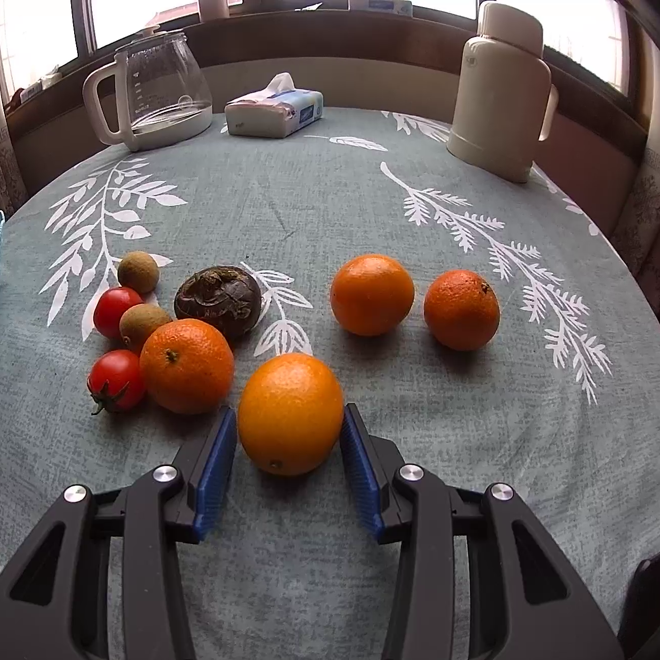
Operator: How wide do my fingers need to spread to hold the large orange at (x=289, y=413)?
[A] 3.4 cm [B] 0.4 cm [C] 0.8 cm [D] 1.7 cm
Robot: [A] 3.4 cm
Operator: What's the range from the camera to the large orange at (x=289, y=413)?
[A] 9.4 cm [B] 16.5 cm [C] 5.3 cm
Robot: [A] 9.4 cm
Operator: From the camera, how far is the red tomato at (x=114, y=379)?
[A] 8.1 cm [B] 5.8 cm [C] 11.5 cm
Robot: [C] 11.5 cm
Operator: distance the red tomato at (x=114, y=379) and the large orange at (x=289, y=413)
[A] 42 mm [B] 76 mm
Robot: [B] 76 mm
